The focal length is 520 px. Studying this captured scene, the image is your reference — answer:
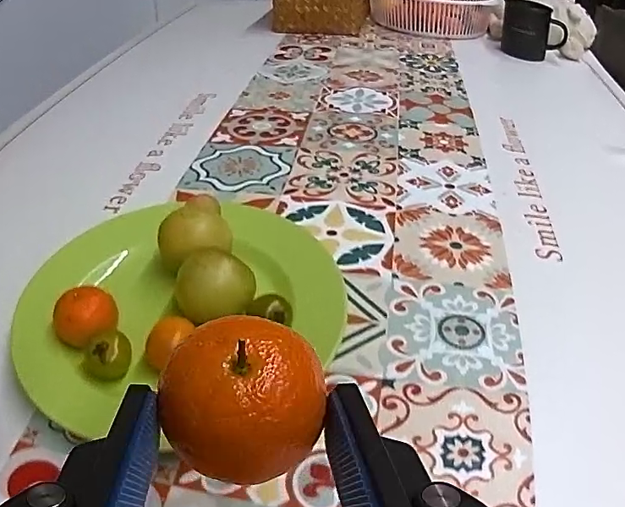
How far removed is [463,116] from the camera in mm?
602

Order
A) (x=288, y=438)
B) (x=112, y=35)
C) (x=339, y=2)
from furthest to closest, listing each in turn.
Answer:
(x=112, y=35), (x=339, y=2), (x=288, y=438)

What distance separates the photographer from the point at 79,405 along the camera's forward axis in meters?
0.26

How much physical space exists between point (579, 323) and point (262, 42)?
27.41 inches

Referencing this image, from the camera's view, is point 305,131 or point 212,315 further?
point 305,131

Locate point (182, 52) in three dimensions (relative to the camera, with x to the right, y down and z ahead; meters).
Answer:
(-0.210, -0.336, 0.805)

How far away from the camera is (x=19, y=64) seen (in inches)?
46.36

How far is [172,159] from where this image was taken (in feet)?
1.68

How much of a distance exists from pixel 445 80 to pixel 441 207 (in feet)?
1.09

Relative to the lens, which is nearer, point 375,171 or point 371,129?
point 375,171

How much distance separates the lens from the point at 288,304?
314 millimetres

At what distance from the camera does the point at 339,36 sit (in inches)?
33.74

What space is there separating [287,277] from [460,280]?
12.7 cm

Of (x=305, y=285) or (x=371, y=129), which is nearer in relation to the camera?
(x=305, y=285)

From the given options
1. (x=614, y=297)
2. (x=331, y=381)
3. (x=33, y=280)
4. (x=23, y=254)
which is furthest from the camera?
(x=23, y=254)

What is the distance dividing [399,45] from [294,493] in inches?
30.14

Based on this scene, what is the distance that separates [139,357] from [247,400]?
218 millimetres

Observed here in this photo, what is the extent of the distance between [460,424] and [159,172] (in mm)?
363

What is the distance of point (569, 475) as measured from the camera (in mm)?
249

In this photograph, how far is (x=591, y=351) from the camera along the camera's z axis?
320mm

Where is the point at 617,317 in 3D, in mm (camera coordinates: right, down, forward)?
(233, 47, 344)

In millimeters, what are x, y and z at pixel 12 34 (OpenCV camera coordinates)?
(-772, -589, 1121)

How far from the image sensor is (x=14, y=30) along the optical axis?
3.693 feet
